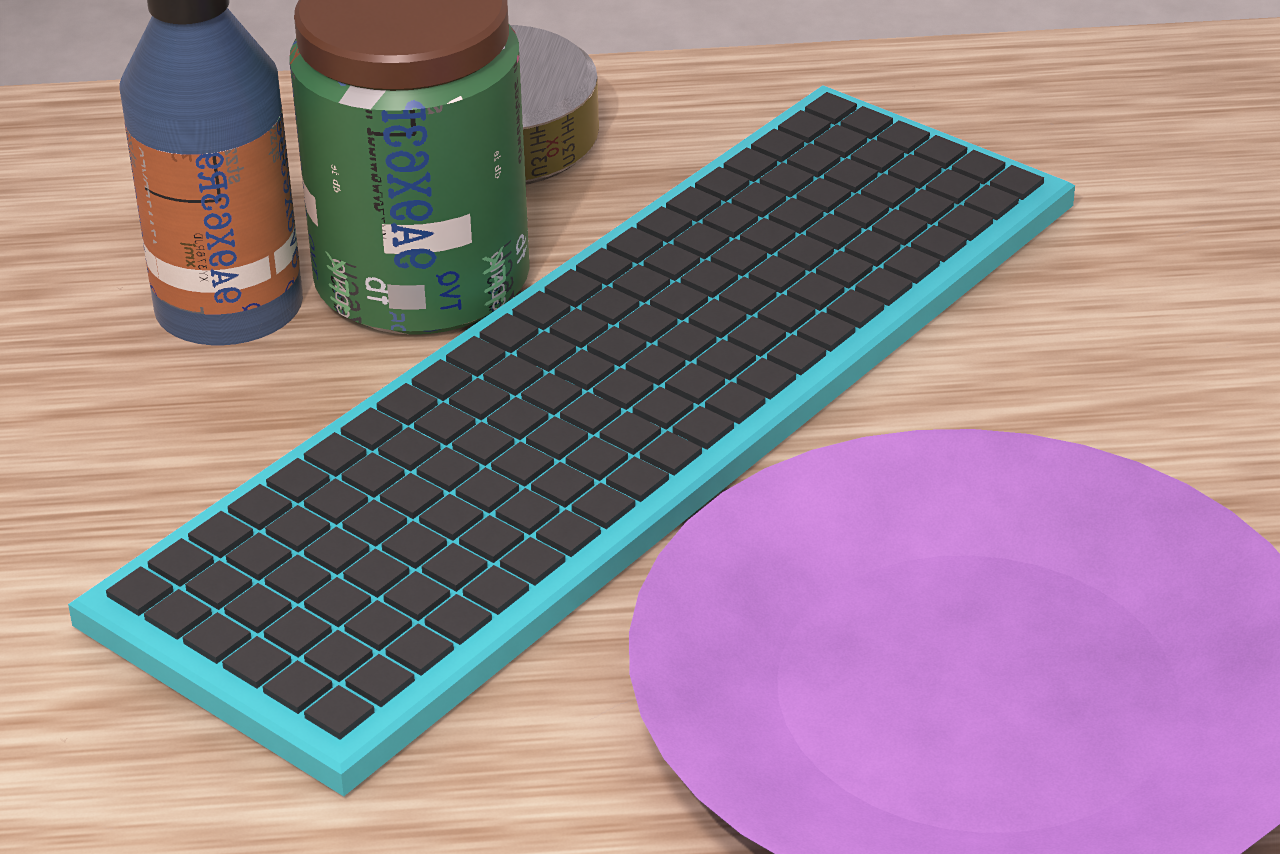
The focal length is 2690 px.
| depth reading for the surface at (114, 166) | 116 cm |
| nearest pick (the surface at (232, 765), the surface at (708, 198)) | the surface at (232, 765) |
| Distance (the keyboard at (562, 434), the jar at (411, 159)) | 12 cm |
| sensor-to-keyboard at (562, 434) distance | 98 cm |
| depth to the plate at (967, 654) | 90 cm |
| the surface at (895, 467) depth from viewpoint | 96 cm |
